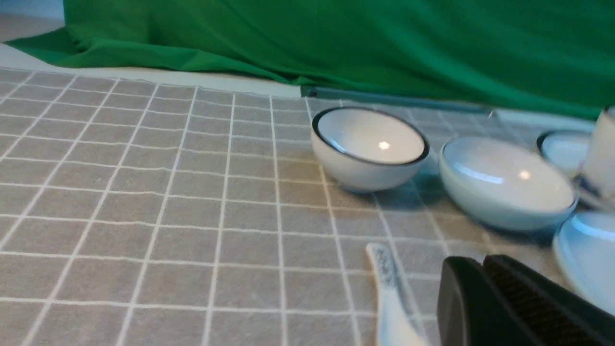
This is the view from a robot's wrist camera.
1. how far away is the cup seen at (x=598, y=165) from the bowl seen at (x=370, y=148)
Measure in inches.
About 10.7 in
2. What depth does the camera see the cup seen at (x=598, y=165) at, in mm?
About 497 mm
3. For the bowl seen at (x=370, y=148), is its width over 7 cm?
Yes
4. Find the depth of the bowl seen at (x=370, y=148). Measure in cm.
About 44.9 cm
